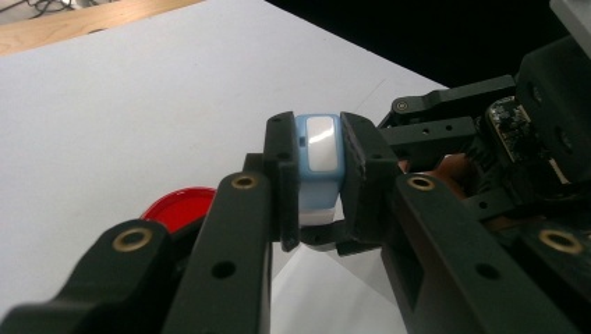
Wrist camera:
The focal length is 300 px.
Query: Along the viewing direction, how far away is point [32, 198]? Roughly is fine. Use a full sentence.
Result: The image puts point [32, 198] at a depth of 20 cm.
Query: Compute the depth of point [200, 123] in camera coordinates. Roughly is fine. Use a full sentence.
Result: From where the picture was taken, point [200, 123] is about 28 cm away.
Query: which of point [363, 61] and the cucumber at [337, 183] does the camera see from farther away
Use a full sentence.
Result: I can't answer that: there isn't a cucumber in the photo.
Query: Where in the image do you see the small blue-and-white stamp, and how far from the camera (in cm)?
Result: [319, 163], 10 cm
